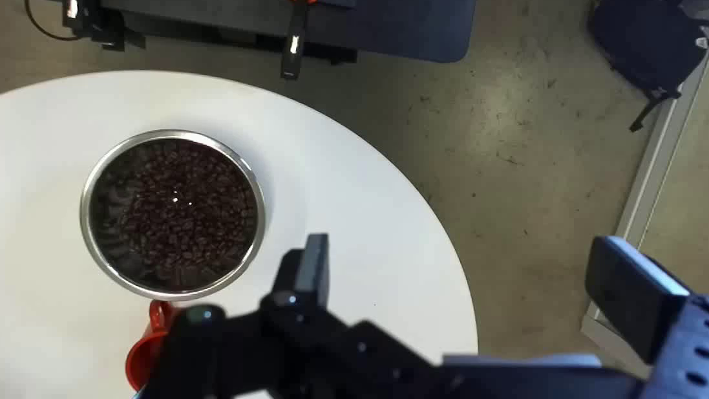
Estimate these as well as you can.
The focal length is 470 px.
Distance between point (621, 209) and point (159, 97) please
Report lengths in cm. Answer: 162.2
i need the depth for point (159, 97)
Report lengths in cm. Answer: 59.6
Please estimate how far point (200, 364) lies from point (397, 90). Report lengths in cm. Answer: 142.4
